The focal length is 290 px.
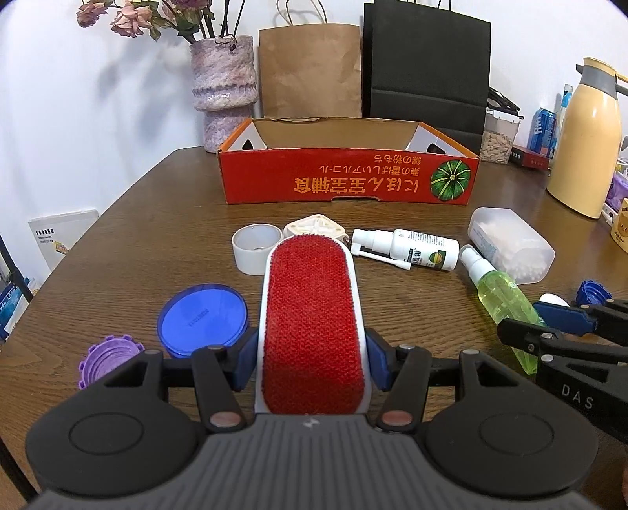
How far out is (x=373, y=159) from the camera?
315 mm

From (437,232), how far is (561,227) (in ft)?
0.816

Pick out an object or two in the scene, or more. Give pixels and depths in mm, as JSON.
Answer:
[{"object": "blue lid", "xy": [202, 320], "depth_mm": 178}, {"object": "tabletop", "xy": [157, 235], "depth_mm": 301}, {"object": "red lint brush", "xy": [312, 326], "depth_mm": 137}]

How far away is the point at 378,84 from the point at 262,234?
15.68 inches

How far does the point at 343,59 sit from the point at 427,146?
236 mm

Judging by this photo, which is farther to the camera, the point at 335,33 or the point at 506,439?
the point at 335,33

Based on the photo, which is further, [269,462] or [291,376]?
[291,376]

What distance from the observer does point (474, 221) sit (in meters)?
0.270

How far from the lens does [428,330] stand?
0.196m

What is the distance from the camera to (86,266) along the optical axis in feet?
0.843

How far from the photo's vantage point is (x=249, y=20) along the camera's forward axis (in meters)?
0.455

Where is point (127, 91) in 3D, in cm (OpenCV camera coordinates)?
(-45.8, -42.2, 52.4)

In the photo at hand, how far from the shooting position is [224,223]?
1.034ft

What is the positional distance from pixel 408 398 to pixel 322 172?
0.293 meters

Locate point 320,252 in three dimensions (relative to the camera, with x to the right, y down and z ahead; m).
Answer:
(0.004, -0.005, 0.172)

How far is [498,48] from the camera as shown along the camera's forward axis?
46.1 centimetres

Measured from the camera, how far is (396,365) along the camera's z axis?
100 mm

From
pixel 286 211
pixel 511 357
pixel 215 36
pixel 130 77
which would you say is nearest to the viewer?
pixel 511 357
